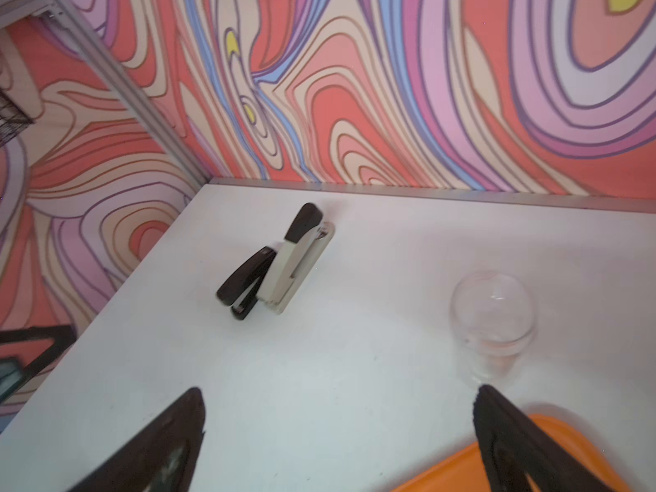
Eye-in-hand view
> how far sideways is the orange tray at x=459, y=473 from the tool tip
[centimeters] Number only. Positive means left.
-9.7
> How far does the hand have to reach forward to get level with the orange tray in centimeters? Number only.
6.6
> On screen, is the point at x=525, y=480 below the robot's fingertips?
yes
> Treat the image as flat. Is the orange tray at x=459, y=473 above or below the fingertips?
below
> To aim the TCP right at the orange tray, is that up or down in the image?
down
